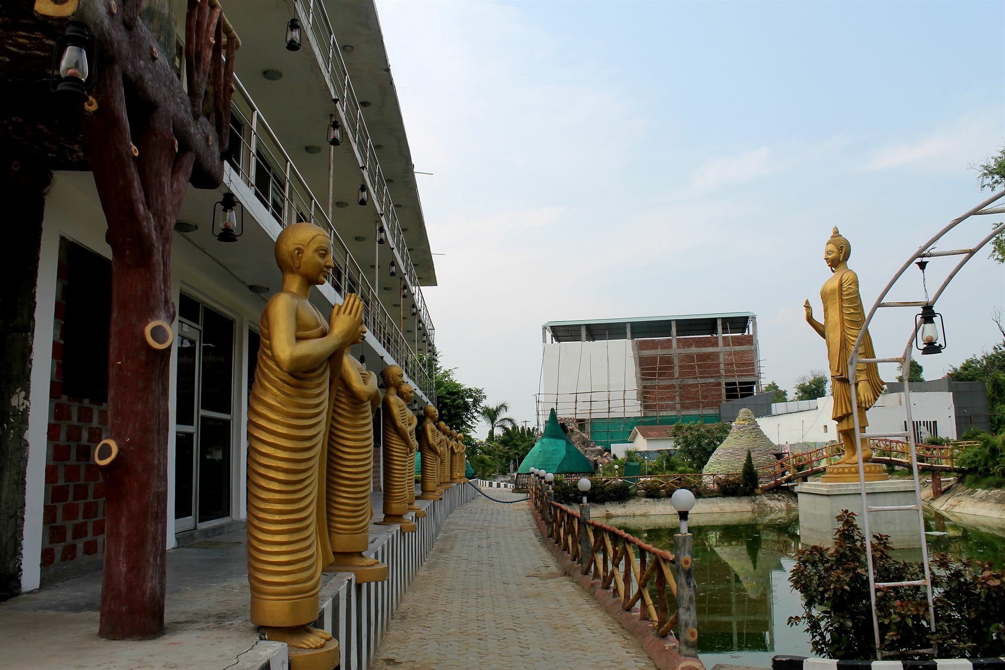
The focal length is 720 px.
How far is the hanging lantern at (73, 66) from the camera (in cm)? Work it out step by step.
Edges: (79, 21), (70, 99)
Real span ≈ 32.3 cm
Span in pixels = √((79 − 70)² + (99 − 21)²) = 79 px
Distance = focal length × real span ÷ span in pixels = 720 × 32.3 ÷ 79 = 294.4 cm
